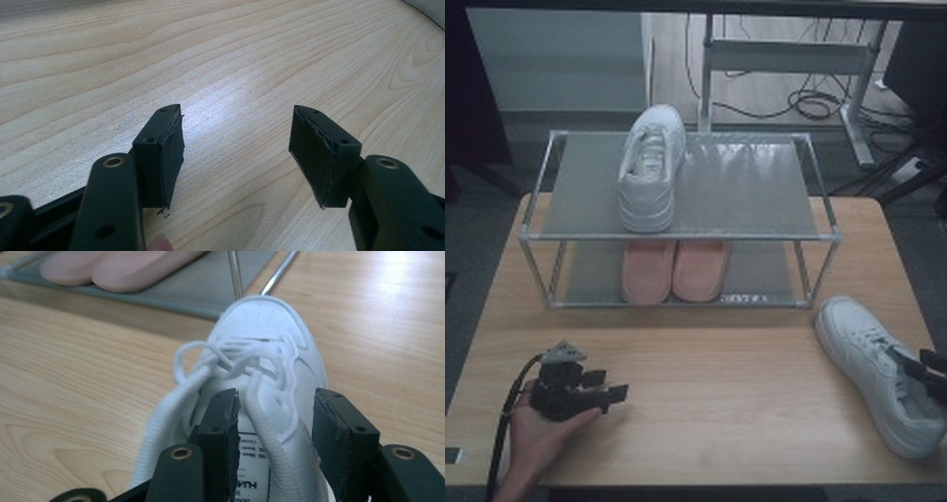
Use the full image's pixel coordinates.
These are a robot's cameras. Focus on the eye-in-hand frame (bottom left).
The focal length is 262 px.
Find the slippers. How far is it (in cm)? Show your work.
Pixel: (113, 265)
Edge pixels: (40, 271), (174, 271)
Apparent span = 174 - 40 = 134 px
Actual span ≈ 19.6 cm
Distance from the camera = focal length × actual span / apparent span = 262 × 19.6 / 134 = 38.3 cm
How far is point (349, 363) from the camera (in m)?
0.251
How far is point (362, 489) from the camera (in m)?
0.076
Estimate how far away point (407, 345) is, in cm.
25.8
